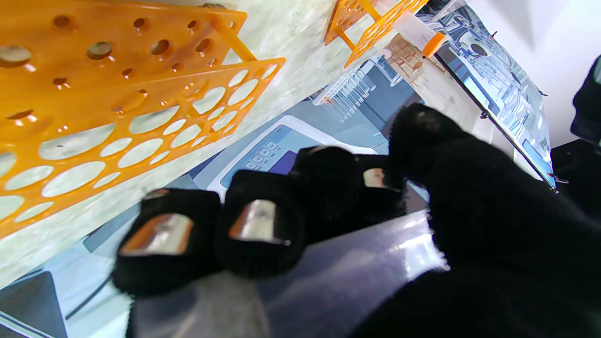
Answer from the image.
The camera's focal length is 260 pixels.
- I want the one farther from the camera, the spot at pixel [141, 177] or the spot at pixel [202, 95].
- The spot at pixel [141, 177] sits farther back.
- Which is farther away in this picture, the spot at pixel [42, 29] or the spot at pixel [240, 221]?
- I'd go with the spot at pixel [42, 29].
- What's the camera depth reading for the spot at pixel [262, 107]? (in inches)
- I'd say 18.1 inches.
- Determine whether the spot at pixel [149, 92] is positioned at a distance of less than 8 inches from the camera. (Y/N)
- Y
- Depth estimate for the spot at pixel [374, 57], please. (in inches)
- Looks like 45.6 inches.
